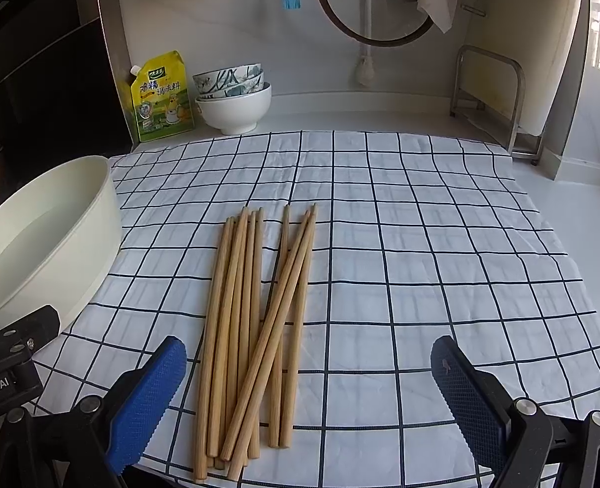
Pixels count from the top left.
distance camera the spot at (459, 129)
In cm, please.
~50.2 cm.
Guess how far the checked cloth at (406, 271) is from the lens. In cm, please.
~24.9 cm.
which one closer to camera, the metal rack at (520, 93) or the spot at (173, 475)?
The spot at (173, 475).
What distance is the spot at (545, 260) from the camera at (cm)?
~23.9 cm.
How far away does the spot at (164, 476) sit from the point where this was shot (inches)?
~5.3 in.
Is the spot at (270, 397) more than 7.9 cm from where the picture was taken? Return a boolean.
True
